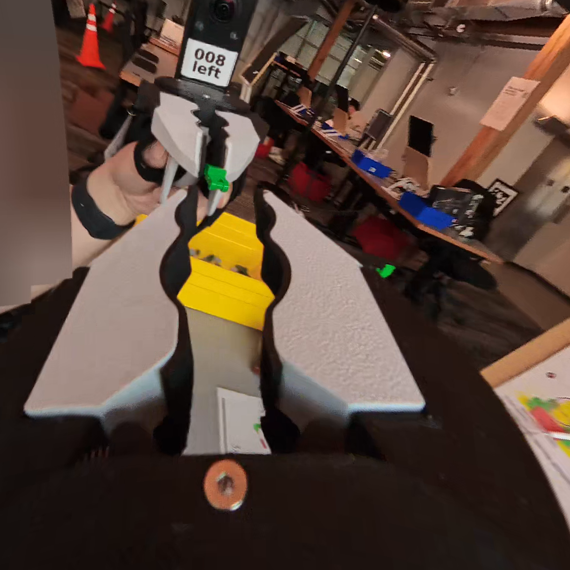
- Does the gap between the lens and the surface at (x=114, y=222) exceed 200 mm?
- Yes
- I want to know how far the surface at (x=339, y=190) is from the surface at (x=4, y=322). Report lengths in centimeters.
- 455 cm
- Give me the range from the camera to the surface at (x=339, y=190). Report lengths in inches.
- 183 in
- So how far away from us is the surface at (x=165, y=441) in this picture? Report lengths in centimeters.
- 43 cm
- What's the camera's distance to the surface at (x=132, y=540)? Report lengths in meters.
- 0.05 m
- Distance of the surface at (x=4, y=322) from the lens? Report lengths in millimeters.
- 396 mm
